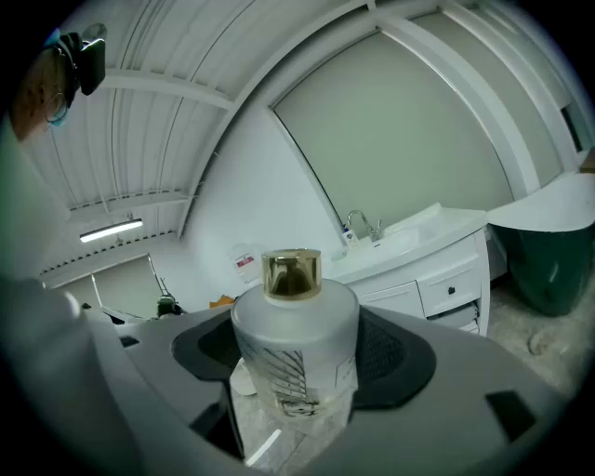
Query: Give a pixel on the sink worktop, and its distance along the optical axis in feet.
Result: x=419, y=232, 2 feet
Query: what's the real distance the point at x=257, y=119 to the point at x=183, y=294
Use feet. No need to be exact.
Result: The distance of the point at x=257, y=119 from the point at x=183, y=294 is about 14 feet.
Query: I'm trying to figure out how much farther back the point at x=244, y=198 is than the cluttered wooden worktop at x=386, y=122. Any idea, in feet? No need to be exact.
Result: I can't spot any cluttered wooden worktop.
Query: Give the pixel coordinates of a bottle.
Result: x=294, y=344
